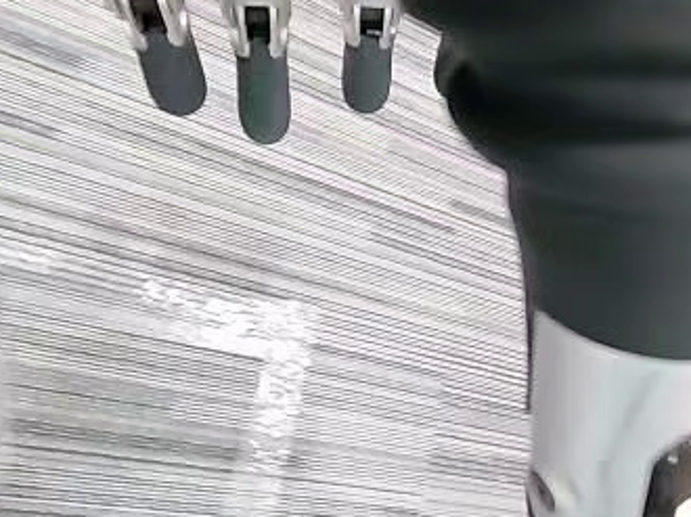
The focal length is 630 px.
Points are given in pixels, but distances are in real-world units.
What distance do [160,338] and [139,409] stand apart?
0.211 feet

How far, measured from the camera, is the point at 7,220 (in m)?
0.538

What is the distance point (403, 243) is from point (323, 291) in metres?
0.111

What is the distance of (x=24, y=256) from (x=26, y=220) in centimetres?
3.0

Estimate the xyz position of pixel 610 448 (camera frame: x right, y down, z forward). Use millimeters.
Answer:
(35, 25, 83)

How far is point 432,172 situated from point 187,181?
0.280 meters

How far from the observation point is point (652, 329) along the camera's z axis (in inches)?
2.79

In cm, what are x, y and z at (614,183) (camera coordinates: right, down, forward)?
(2.7, -0.8, 6.2)

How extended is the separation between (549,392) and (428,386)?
64.3 cm

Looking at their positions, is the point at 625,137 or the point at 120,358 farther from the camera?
the point at 120,358

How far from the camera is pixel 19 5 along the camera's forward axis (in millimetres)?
548

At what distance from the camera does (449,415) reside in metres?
0.722

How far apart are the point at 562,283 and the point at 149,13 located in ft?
0.369

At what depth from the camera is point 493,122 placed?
6.8cm

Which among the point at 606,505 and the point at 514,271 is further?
the point at 514,271

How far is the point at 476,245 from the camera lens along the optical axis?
751mm

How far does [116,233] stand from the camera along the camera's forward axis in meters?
0.574

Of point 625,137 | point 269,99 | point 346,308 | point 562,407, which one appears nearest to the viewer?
point 625,137

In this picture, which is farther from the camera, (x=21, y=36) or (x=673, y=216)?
(x=21, y=36)

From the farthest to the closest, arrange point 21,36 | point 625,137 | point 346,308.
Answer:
1. point 346,308
2. point 21,36
3. point 625,137

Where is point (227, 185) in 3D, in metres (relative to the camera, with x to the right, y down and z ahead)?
(-0.115, -0.073, 0.622)

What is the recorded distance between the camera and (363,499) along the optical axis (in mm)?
671

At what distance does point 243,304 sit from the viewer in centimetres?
62.4
